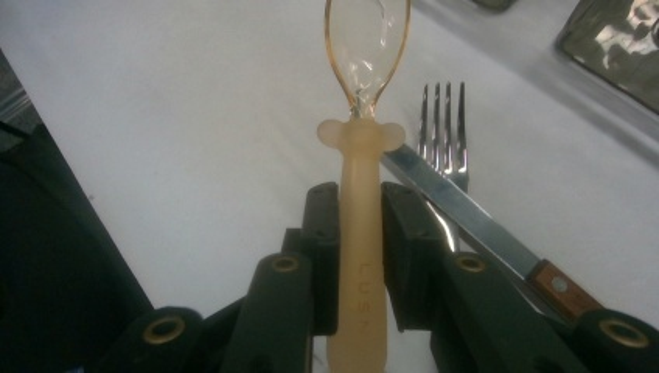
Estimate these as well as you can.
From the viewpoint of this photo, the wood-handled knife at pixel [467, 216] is 15 centimetres away.
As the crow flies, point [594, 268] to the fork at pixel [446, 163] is 8 centimetres.
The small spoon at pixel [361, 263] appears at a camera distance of 8 centimetres.
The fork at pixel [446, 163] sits 17 centimetres from the camera.
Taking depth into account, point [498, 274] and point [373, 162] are 4 centimetres apart.
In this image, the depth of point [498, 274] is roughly 7 centimetres.
